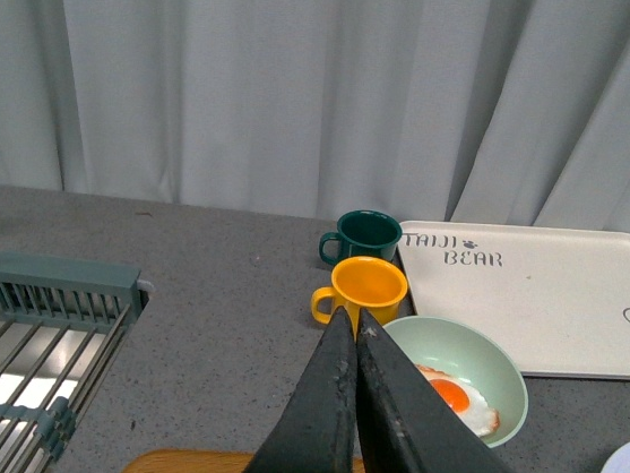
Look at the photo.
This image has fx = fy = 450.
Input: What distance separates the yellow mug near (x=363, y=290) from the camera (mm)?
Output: Close to 488 mm.
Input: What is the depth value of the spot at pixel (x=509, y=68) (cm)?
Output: The spot at pixel (x=509, y=68) sits about 54 cm away.
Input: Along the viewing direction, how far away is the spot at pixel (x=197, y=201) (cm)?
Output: I'd say 69 cm.
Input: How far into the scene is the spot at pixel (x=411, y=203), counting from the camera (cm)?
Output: Approximately 66 cm.
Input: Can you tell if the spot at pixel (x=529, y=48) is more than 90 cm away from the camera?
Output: No
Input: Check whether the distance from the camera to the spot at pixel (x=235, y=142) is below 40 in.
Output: Yes
